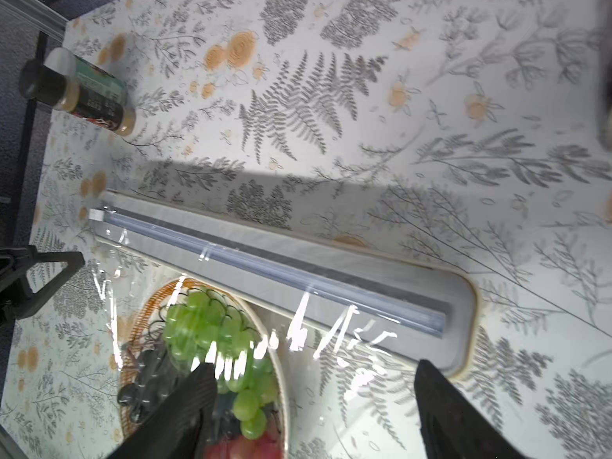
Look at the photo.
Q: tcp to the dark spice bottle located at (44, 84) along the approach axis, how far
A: 25.6 centimetres
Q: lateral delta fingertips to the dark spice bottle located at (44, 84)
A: left by 29.4 centimetres
